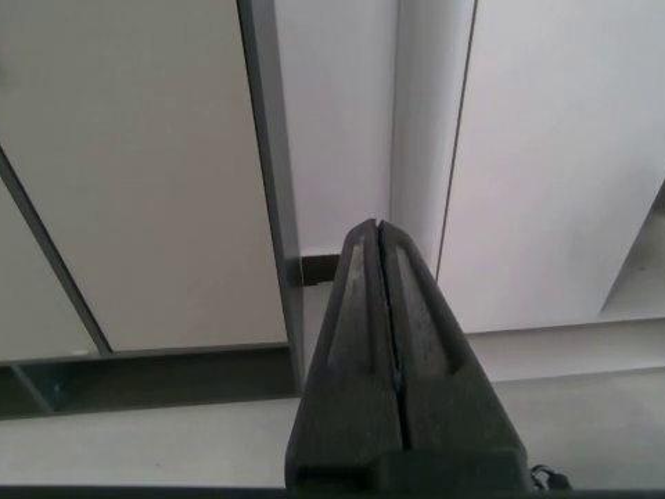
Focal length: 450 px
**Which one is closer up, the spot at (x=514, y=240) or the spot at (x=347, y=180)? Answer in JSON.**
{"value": "spot at (x=514, y=240)"}

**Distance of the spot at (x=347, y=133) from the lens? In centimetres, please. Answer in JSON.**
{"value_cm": 60.9}

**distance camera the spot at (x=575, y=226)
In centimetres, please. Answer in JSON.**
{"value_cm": 43.7}

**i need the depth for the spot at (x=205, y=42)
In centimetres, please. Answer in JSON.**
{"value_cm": 31.5}

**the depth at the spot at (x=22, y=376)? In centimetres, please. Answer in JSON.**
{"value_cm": 51.7}

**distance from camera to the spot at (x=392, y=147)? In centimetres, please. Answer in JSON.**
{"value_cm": 61.3}

